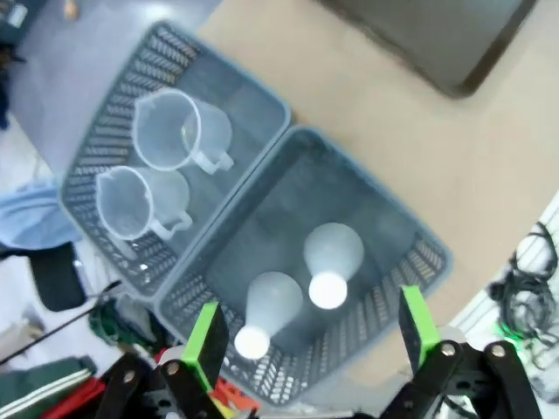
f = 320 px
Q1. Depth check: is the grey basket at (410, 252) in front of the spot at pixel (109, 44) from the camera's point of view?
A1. yes

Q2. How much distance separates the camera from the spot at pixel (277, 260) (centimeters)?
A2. Relative to the camera, the spot at pixel (277, 260) sits at a depth of 46.1 cm.

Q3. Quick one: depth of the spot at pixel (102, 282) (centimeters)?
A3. The estimated depth of the spot at pixel (102, 282) from the camera is 168.5 cm.

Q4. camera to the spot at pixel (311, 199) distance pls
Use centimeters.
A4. The estimated depth of the spot at pixel (311, 199) from the camera is 43.8 cm.

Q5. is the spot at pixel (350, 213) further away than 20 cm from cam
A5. yes

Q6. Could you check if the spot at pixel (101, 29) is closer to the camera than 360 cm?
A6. yes

